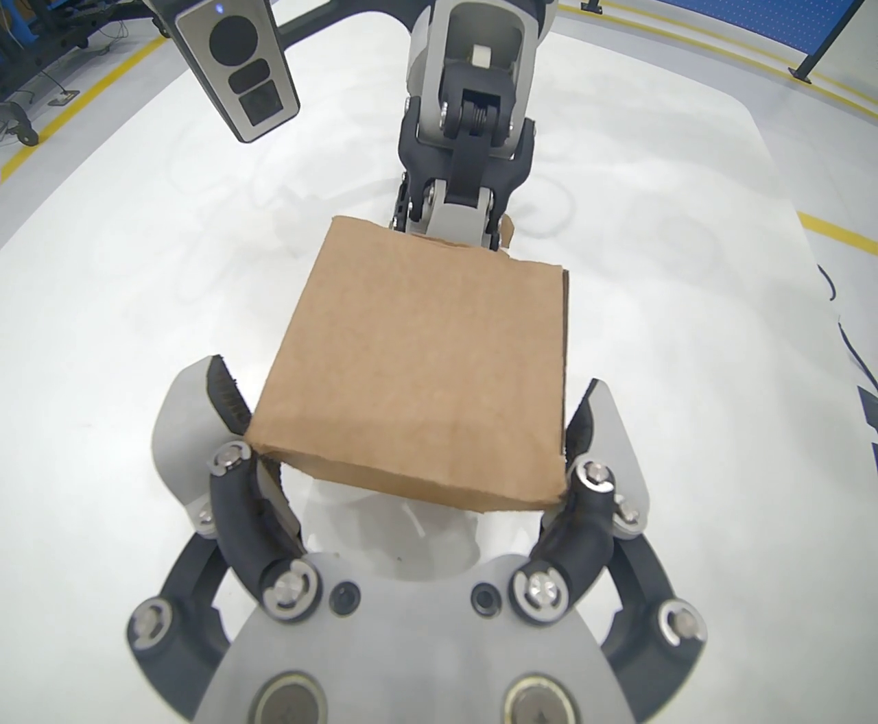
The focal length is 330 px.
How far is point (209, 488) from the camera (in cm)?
7.6
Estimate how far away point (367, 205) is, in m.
0.23
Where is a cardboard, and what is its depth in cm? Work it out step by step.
Location: (416, 376)
Edges: (284, 336), (562, 401)
Size in pixels = √((562 − 284)² + (401 − 336)²) = 285 px
Actual size ≈ 8.4 cm
Distance = focal length × actual size / size in pixels = 330 × 8.4 / 285 = 9.7 cm
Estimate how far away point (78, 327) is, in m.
0.17
